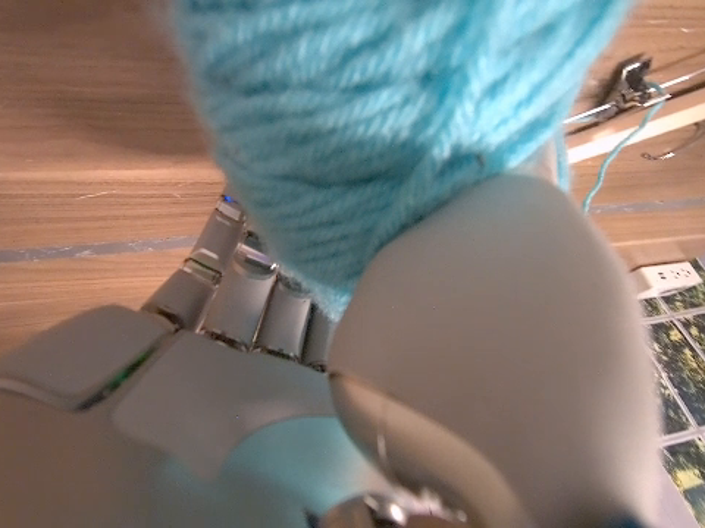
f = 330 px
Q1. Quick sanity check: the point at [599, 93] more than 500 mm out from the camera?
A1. No

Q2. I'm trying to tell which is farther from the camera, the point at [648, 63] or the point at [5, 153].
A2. The point at [648, 63]

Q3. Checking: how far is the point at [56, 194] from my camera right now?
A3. Approx. 216 mm

